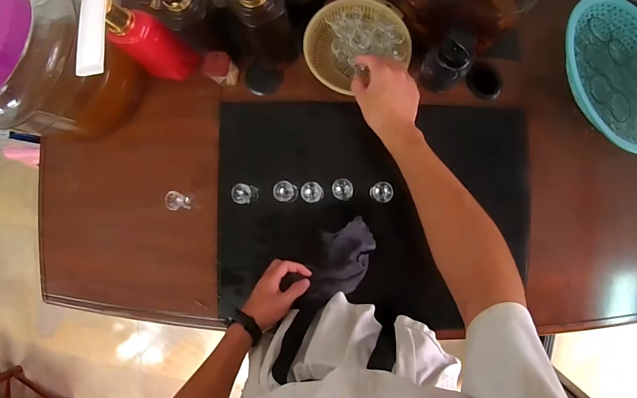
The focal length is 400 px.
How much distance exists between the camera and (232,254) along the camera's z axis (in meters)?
0.65

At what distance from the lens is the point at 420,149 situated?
44.8 cm

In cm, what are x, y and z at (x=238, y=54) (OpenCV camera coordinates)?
(-14.0, -26.0, 66.6)

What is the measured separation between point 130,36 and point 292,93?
0.28 m

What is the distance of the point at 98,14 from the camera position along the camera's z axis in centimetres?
39.6

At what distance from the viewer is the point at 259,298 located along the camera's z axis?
55.7cm

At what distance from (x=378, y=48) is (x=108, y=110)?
1.510 ft

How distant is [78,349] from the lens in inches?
57.51

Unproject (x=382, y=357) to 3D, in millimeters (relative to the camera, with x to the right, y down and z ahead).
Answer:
(75, 179, 421)

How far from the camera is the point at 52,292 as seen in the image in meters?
0.67

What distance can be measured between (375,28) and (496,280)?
0.43m

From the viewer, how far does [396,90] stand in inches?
18.53

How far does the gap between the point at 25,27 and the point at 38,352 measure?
5.684 ft

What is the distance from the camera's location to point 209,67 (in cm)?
57.5

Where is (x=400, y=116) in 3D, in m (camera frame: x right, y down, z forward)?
(0.099, -0.099, 0.461)

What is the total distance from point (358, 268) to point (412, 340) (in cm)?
15.7

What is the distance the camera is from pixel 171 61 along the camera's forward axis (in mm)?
585
